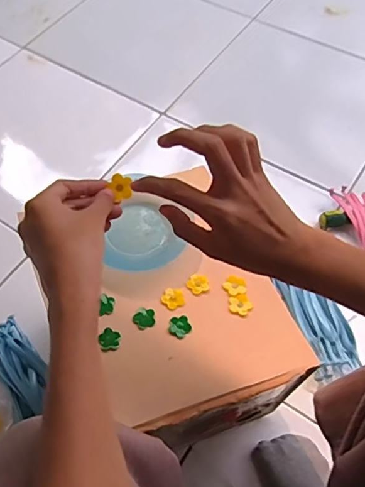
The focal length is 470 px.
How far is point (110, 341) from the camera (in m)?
0.49
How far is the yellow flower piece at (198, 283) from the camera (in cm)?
51.9
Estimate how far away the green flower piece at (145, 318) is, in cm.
50.2
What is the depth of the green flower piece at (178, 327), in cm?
49.4
